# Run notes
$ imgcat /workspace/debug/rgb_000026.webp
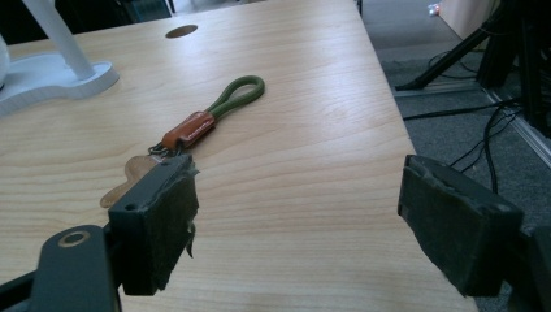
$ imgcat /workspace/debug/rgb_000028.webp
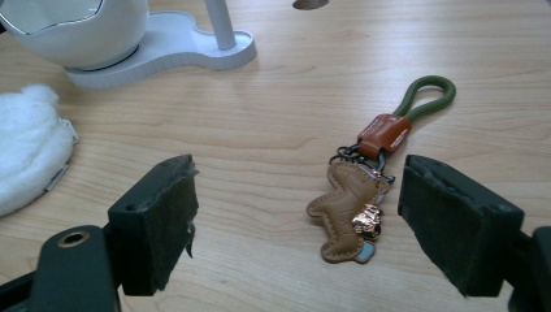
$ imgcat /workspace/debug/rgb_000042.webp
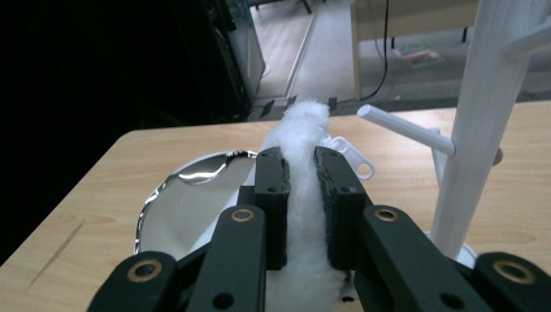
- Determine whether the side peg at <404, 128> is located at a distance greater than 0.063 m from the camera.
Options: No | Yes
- Yes
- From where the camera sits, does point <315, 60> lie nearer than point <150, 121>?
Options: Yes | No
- No
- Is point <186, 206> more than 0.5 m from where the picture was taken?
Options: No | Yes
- No
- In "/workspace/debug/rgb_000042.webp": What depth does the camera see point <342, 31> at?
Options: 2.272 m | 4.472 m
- 2.272 m
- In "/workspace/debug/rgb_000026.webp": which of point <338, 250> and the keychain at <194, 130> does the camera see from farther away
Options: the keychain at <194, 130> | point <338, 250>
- the keychain at <194, 130>
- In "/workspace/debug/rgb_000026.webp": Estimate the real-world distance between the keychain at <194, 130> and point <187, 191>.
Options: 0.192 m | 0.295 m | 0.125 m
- 0.125 m
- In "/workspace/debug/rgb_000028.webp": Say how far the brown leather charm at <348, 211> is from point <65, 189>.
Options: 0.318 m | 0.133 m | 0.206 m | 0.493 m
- 0.206 m
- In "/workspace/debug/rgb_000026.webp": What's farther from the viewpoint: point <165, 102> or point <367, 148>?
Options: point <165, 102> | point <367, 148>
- point <165, 102>
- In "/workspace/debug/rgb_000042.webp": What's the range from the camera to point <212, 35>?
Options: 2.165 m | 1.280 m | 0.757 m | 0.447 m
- 1.280 m
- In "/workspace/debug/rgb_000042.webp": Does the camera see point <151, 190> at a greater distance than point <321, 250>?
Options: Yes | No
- Yes
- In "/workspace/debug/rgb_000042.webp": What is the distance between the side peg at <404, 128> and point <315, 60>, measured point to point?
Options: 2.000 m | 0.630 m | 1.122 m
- 2.000 m
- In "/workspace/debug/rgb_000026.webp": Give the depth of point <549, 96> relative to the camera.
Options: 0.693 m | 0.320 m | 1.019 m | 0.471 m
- 1.019 m
